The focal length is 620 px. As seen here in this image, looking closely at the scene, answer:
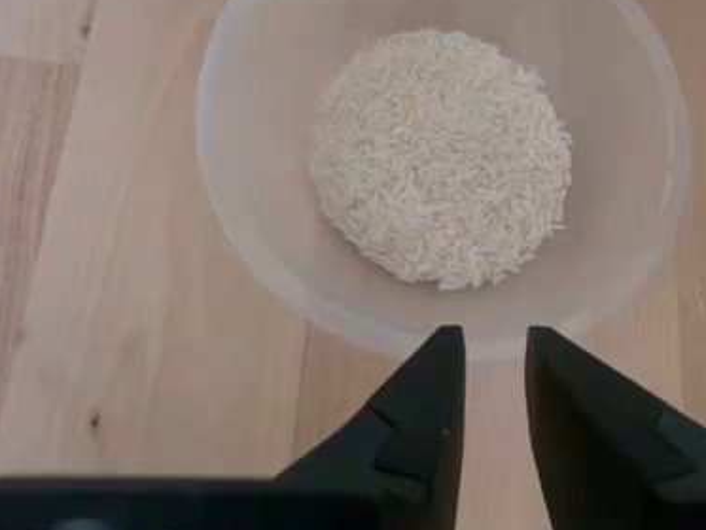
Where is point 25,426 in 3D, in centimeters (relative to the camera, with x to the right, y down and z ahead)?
(-10.3, 5.2, 21.1)

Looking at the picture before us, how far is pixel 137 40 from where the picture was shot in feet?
0.799

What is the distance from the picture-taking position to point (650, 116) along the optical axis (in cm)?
19.8

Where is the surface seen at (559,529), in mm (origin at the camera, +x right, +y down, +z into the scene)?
(28, 36, 80)

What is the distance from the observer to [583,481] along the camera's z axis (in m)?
0.070

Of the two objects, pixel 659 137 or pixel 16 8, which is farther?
pixel 16 8

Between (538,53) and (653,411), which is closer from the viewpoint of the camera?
(653,411)

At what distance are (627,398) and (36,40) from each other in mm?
249

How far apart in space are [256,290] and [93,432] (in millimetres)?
68

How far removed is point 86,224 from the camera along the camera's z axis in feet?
0.745

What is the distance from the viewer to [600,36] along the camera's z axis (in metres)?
0.208

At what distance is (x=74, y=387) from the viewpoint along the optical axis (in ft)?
0.703

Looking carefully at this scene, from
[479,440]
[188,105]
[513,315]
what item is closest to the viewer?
[513,315]

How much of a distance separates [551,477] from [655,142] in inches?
6.04

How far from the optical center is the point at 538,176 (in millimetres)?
222

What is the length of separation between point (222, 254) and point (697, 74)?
0.211 metres

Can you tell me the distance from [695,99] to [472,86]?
0.102 meters

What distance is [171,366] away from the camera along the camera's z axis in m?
0.216

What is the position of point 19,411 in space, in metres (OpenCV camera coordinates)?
(-0.106, 0.047, 0.212)

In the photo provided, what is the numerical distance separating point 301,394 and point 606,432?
6.29 inches

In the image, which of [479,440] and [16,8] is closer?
[479,440]

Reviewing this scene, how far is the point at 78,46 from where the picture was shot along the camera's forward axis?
9.56 inches

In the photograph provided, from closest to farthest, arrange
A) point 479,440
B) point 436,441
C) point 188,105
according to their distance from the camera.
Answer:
1. point 436,441
2. point 479,440
3. point 188,105
